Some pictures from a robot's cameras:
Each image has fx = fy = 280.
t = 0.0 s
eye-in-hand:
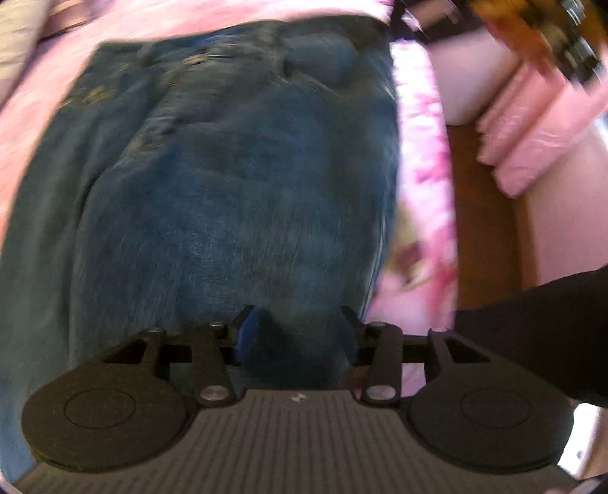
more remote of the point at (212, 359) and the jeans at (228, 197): The jeans at (228, 197)
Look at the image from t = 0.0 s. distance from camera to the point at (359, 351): 4 in
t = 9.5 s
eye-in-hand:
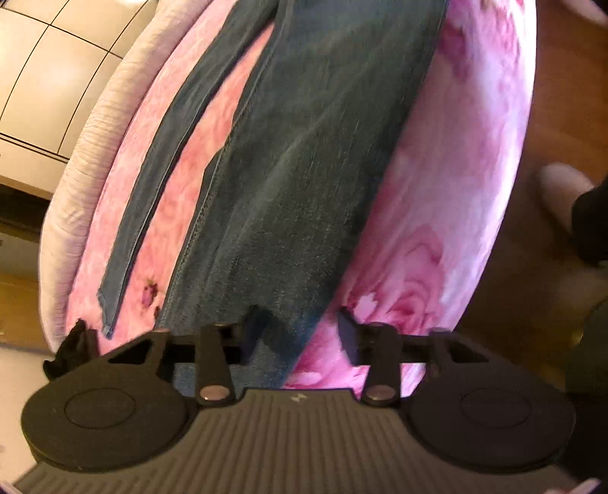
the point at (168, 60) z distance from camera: 24 in
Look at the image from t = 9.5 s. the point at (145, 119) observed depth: 21 in
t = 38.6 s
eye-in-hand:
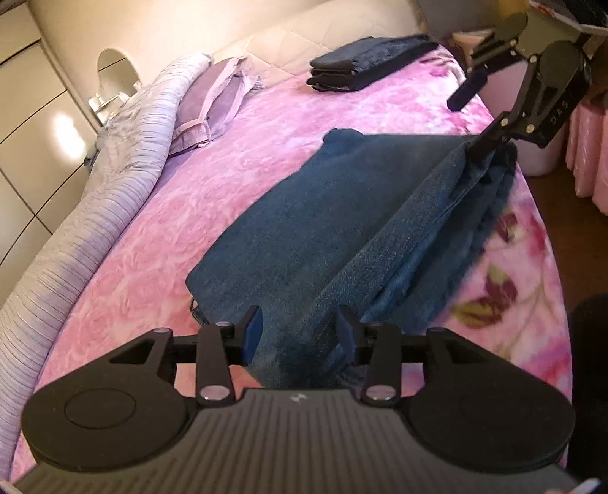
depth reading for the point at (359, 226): 9 in
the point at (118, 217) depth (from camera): 25 in
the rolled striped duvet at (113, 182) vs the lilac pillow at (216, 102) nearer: The rolled striped duvet
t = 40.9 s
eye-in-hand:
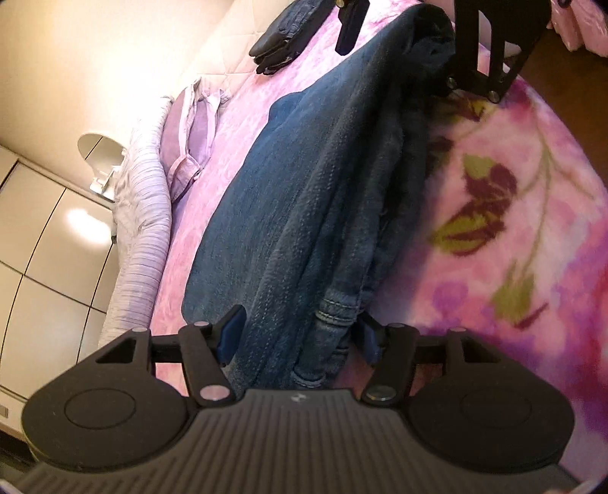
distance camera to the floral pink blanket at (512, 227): 4 in
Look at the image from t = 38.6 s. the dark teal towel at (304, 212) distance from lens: 10 in
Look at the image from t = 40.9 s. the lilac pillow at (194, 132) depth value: 37 in
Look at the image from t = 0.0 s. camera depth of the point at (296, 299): 6 in
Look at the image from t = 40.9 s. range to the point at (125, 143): 56 in
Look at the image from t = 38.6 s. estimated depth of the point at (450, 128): 13 in
